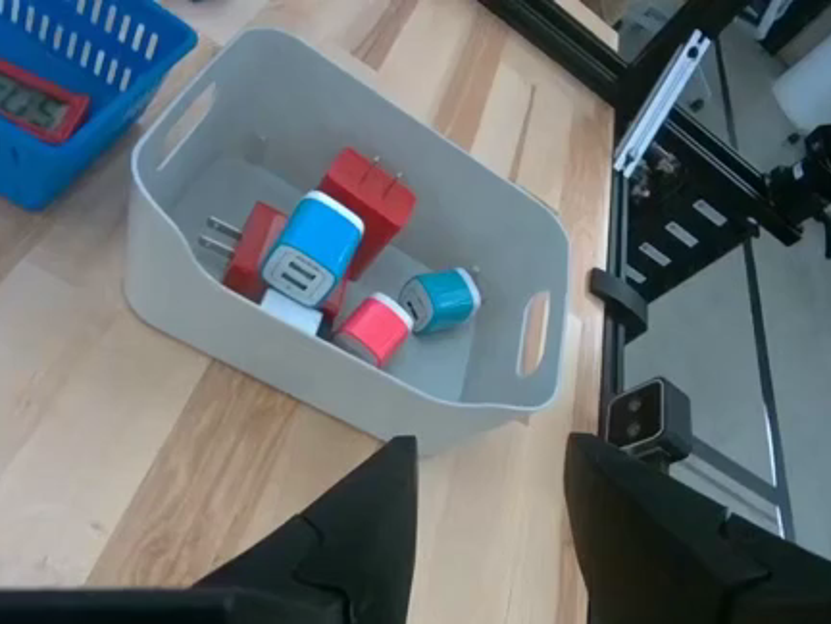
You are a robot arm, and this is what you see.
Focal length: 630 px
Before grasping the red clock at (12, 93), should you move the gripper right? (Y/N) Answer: N.
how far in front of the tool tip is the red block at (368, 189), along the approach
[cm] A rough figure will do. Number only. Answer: 23
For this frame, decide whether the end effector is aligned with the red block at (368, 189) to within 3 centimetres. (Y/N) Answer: N.
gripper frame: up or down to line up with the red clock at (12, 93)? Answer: up
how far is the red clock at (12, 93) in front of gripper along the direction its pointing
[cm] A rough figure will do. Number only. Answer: 21
